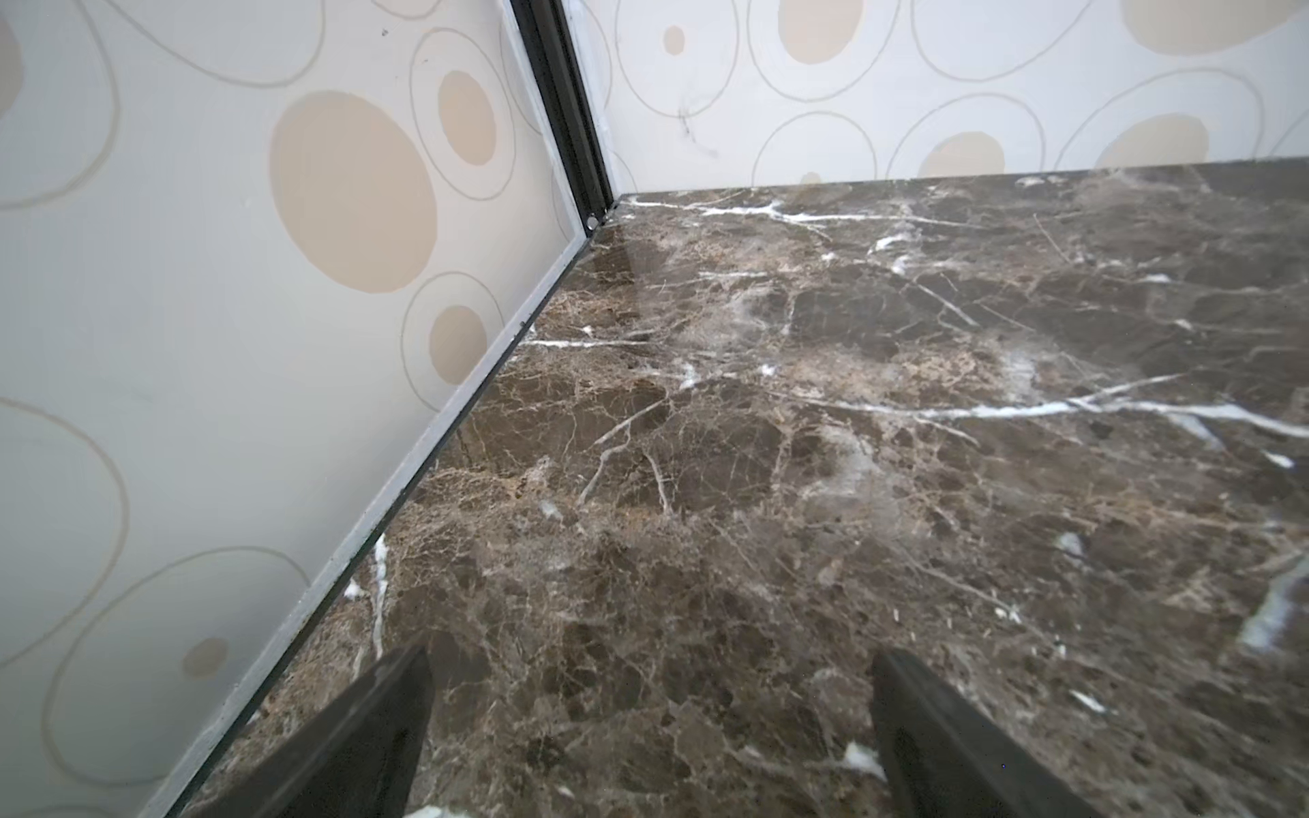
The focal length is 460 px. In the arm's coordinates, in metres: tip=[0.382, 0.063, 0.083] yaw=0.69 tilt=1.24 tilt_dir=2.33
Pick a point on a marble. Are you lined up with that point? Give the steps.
Marble: pixel (929, 416)
Spot straight below the gripper: (697, 744)
Offset right in the picture ~ 0.116 m
Offset up in the picture ~ 0.113 m
Picture right, in the arm's axes = (cos(yaw), sin(yaw)) = (cos(0.69), sin(0.69)) = (0.771, 0.637)
Picture up, in the arm's axes = (-sin(yaw), cos(yaw)) = (-0.637, 0.771)
Move = offset right * picture right + offset up * picture up = 0.116 * (0.771, 0.637) + 0.113 * (-0.637, 0.771) = (0.017, 0.161) m
Goal = tip + move = (0.382, 0.063) + (0.017, 0.161) = (0.399, 0.224) m
Distance to move = sqrt(0.017**2 + 0.161**2) = 0.162 m
Lined up (within 0.02 m)? 0.162 >= 0.02, so no
